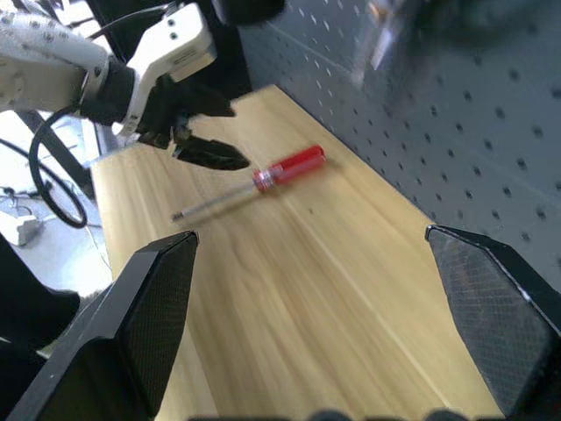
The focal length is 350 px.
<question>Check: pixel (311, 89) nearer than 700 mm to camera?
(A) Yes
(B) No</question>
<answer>(A) Yes</answer>
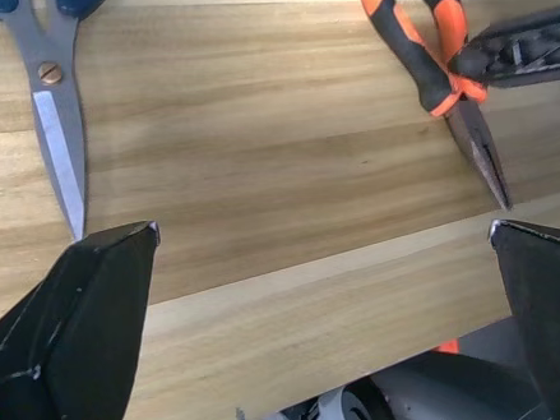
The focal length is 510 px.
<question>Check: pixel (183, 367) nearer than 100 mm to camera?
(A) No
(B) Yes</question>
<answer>(A) No</answer>
